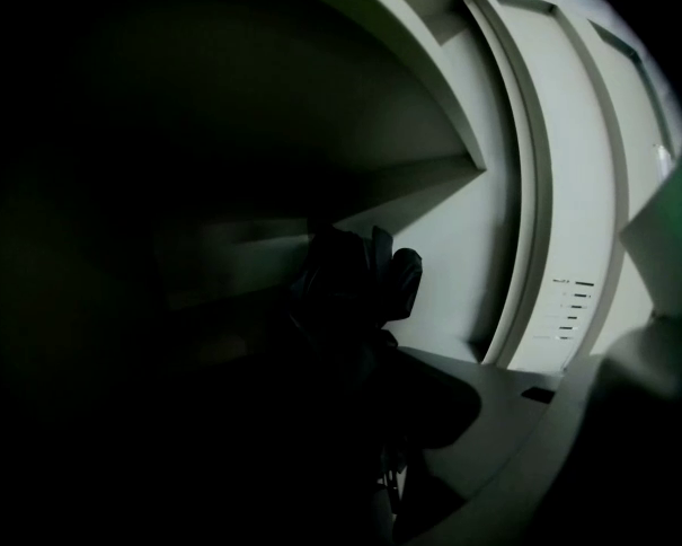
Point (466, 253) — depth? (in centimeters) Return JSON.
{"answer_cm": 17.2}
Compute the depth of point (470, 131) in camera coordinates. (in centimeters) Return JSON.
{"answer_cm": 7.7}
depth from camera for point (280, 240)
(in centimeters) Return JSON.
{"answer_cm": 35.5}
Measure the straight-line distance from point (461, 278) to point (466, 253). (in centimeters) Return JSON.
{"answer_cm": 3.1}
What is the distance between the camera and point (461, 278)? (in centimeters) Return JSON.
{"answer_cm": 18.2}
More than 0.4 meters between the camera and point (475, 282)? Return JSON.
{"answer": false}
